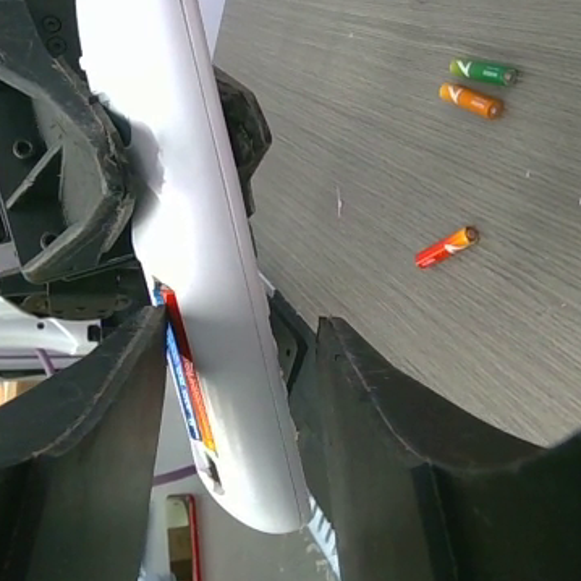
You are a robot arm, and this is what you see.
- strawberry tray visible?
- No
- Locate any slotted batteries with one point.
- (180, 377)
